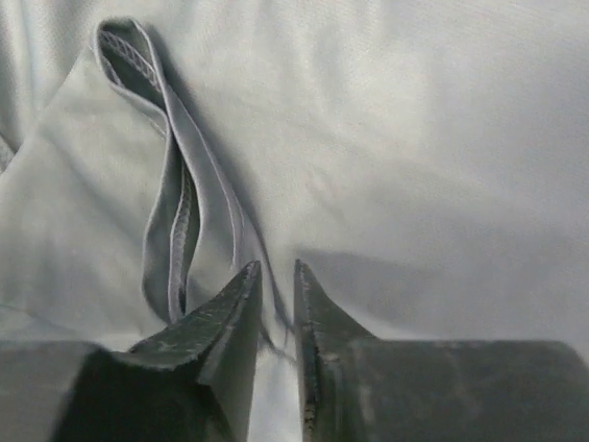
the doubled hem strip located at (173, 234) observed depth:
0.182 m
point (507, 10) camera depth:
0.124 m
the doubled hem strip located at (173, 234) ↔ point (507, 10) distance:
0.149 m
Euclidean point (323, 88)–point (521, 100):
0.065 m
